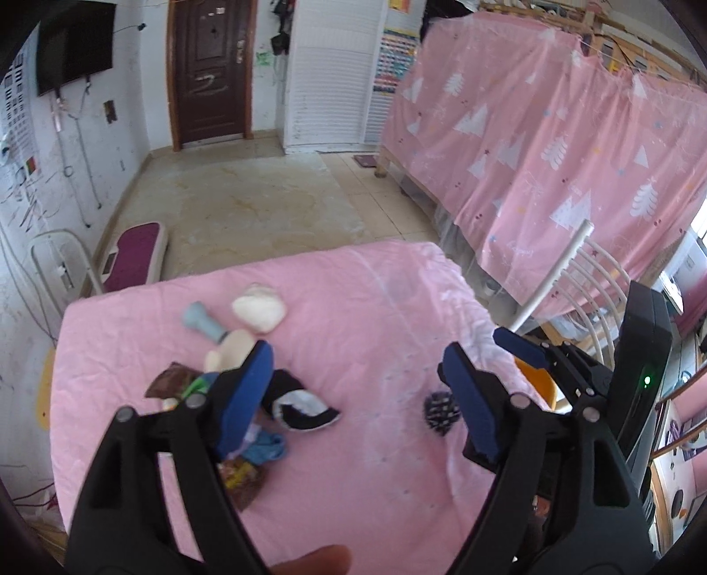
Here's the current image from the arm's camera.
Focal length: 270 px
Q1. How far into the scene is the grey-blue brush handle near (203, 320), counting from the camera?
A1. 247 millimeters.

Q2. How far into the scene is the point at (536, 274), counting from the camera?
A2. 1060 millimeters.

Q3. How far into the scene is the pink curtained bed near (552, 146), counting from the camera?
A3. 909 millimeters.

